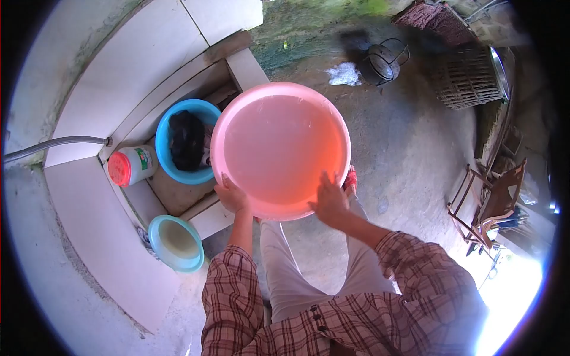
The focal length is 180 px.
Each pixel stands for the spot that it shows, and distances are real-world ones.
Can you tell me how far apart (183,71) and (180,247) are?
28.40 inches

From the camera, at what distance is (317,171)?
0.536 m

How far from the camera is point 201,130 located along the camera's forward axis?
2.387 ft

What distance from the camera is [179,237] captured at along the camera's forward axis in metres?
0.647

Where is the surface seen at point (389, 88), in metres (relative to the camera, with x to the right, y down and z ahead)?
(0.733, -0.549, 1.030)

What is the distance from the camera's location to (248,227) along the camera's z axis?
1.424 ft

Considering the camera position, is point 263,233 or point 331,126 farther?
point 263,233

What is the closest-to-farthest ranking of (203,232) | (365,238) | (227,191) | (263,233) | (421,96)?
(365,238) < (227,191) < (203,232) < (263,233) < (421,96)

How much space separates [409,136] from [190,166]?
1.359 meters

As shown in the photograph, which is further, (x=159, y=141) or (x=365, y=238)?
(x=159, y=141)

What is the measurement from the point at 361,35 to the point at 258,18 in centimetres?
80.5

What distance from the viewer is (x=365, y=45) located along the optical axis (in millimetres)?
969

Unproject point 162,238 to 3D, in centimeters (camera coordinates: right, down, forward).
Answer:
(-51.2, 30.0, 60.6)

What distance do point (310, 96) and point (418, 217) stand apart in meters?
1.421

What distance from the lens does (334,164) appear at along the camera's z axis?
53.6 centimetres

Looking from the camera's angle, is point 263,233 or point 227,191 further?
point 263,233

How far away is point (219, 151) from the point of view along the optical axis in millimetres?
493

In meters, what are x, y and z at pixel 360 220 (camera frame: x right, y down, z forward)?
(0.197, 0.136, 0.424)

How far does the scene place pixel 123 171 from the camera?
1.749ft

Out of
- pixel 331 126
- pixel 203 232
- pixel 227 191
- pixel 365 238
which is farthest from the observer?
pixel 203 232

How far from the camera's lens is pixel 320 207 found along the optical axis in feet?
1.602

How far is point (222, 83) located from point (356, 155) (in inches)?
33.33

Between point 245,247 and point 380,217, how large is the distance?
3.531 feet
